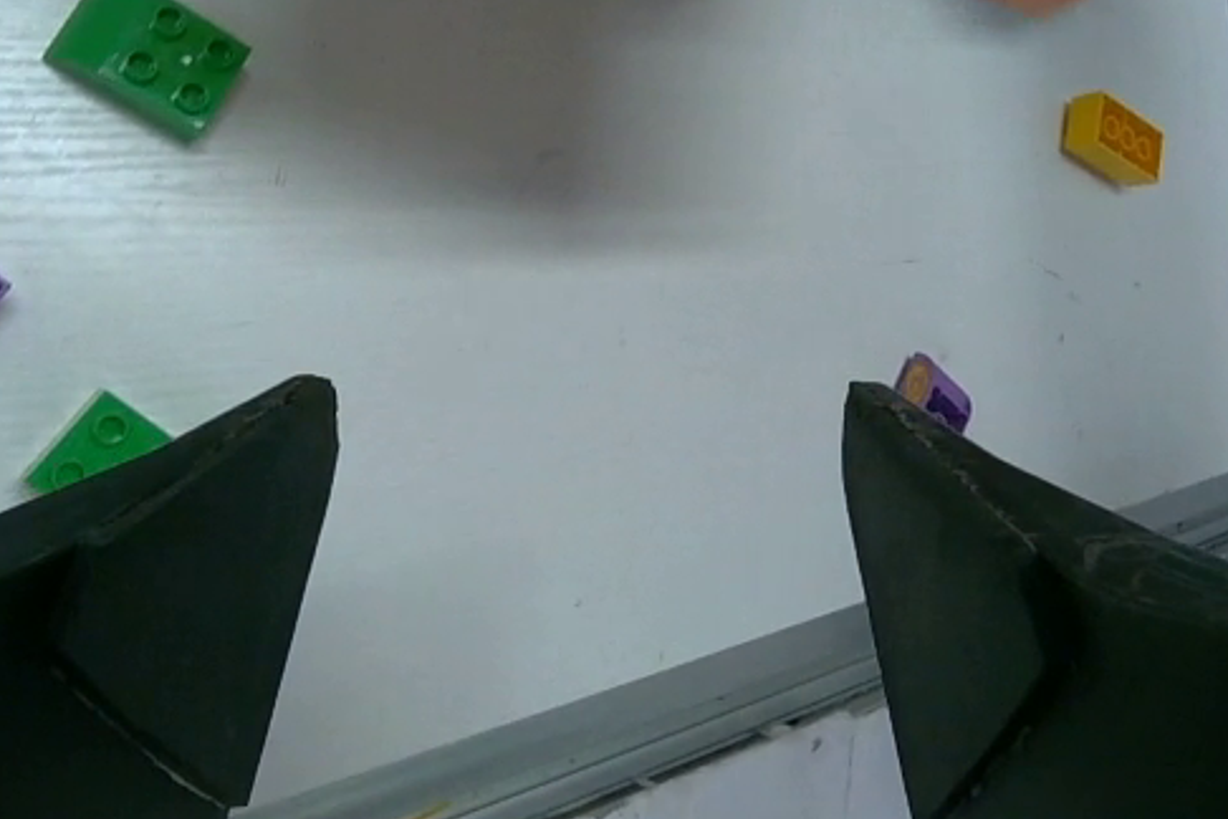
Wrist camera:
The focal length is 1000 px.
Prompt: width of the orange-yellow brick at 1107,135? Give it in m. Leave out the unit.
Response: 0.038

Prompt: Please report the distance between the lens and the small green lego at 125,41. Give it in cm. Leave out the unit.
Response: 28.7

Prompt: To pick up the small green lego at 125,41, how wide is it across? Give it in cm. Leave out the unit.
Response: 3.4

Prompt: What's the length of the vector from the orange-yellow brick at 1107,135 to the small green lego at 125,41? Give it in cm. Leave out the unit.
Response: 49.3

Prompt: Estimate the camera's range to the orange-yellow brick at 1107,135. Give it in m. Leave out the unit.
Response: 0.550

